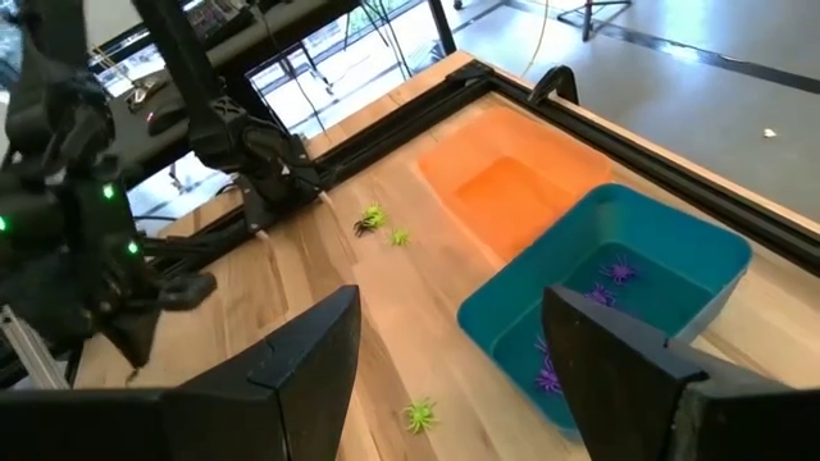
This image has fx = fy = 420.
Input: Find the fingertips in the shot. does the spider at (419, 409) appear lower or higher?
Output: Lower
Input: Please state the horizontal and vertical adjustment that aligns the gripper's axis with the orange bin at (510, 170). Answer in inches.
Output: 4.0 in right, 2.2 in down
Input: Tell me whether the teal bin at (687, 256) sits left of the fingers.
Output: No
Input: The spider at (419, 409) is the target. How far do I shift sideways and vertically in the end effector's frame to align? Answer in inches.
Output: 0.4 in left, 8.4 in down
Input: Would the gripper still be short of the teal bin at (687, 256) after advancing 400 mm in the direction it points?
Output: No
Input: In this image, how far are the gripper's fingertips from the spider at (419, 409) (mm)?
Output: 283 mm
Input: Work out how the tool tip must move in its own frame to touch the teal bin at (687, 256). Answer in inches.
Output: 8.1 in right, 3.2 in down, 8.2 in forward
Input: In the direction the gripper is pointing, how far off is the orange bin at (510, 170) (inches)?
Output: 16.2 in
